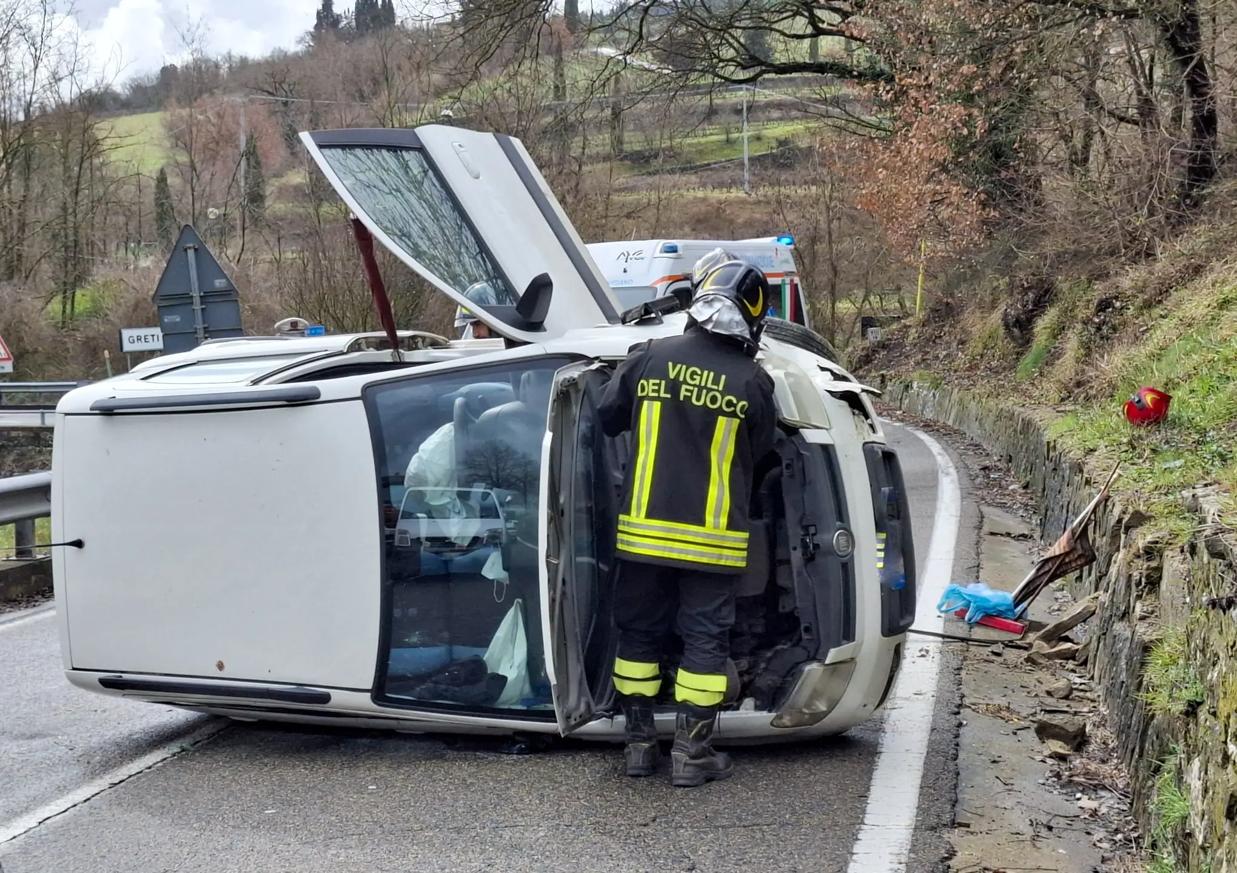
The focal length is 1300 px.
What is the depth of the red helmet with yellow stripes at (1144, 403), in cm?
832.0
